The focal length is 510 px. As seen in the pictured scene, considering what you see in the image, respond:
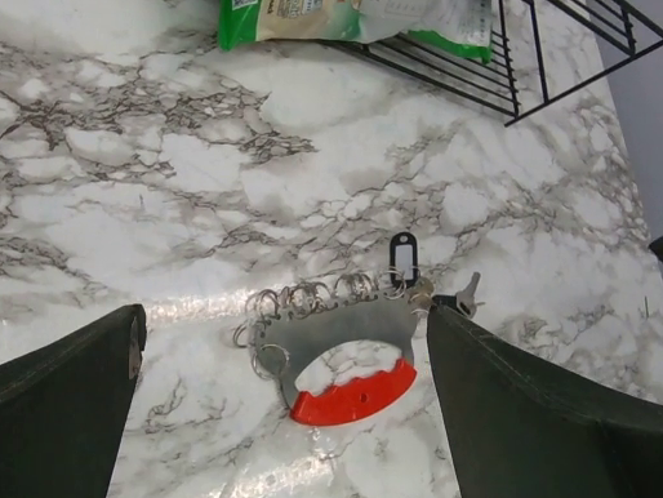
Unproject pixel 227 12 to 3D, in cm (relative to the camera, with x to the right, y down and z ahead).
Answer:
(-6.7, -15.3, 32.3)

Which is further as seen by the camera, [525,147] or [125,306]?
[525,147]

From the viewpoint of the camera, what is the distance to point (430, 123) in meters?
0.497

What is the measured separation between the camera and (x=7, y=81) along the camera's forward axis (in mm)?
281

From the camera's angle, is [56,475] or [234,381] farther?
[234,381]

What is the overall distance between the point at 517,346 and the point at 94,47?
0.439 metres

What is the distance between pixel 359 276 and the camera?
39.9 cm

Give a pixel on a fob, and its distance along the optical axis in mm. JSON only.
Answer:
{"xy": [403, 254], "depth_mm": 431}

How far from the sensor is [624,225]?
68.4 centimetres

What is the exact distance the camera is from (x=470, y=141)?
528mm

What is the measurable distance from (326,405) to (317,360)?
32 millimetres

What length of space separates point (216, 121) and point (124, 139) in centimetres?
6.8

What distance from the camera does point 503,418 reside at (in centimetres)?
9.6

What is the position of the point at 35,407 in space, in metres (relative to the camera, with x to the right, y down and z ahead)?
(-0.053, 0.028, 0.087)

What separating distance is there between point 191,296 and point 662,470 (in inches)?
11.43

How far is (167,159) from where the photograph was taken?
12.93 inches

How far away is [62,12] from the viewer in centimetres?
31.0

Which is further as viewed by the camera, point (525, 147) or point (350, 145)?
point (525, 147)

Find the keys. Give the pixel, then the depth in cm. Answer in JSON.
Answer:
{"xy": [466, 289], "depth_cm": 46.8}
